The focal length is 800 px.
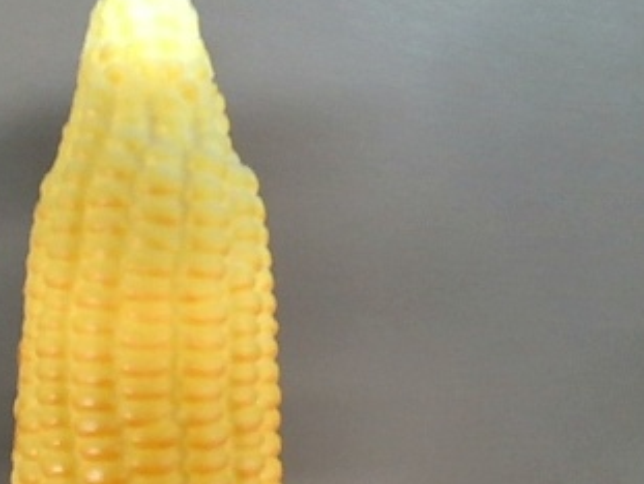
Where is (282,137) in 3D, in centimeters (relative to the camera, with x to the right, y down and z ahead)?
(-1.2, -3.0, 24.2)

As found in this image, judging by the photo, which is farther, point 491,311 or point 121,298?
point 491,311

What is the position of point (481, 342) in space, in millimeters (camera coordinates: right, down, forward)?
(49, 32, 258)

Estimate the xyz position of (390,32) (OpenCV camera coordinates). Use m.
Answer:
(0.018, -0.059, 0.239)

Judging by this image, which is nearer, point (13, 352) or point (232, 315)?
point (232, 315)

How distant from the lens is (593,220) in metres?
0.254

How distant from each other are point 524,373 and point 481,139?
0.075 meters

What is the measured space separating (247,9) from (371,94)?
43 millimetres

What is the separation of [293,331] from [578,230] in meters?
0.091

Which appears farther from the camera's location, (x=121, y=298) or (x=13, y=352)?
(x=13, y=352)

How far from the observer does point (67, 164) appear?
0.117m

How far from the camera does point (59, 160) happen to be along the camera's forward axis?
0.394ft

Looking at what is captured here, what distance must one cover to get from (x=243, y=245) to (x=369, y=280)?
13.7 cm

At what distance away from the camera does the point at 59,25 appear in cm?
23.1

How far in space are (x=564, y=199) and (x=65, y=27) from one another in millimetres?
155

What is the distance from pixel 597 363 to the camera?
26.3 cm

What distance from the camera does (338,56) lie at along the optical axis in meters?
0.239

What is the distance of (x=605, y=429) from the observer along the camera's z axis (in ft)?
0.879

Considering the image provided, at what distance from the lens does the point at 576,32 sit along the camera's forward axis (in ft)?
0.795

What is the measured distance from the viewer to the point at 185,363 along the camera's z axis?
4.30 inches
